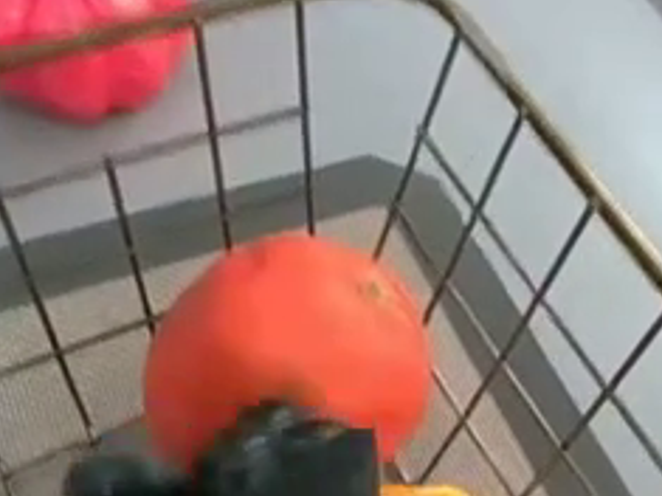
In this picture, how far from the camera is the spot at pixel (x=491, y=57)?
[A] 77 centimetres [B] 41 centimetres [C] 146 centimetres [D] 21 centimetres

D

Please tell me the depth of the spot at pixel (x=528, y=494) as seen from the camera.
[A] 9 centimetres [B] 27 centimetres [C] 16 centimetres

B

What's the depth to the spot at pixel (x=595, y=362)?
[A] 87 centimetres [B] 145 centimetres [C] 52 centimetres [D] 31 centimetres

D

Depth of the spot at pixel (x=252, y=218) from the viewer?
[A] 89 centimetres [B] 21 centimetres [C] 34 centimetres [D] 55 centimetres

C

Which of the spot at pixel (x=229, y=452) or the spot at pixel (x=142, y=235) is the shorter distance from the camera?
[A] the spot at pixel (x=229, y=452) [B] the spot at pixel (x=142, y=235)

A

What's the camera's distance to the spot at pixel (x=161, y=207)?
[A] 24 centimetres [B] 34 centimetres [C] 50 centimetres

B

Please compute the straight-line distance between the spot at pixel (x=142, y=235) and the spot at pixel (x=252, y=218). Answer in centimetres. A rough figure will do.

4 centimetres

